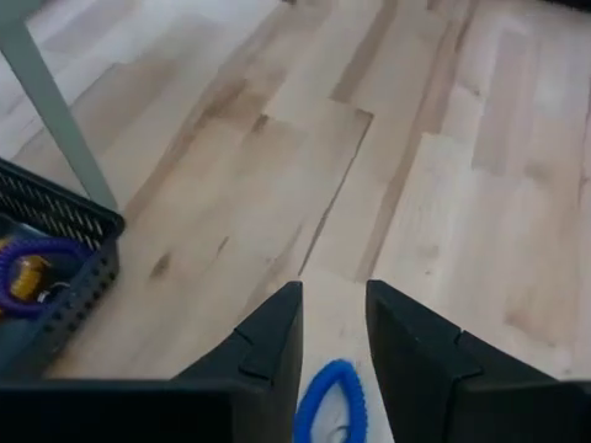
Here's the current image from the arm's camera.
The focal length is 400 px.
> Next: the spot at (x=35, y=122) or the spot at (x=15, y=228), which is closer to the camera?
The spot at (x=15, y=228)
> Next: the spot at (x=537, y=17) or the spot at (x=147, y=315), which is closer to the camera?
The spot at (x=147, y=315)
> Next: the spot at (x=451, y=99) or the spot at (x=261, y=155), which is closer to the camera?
The spot at (x=261, y=155)
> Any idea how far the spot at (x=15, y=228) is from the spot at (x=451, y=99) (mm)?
361mm
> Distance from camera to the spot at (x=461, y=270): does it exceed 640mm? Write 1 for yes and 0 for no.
0
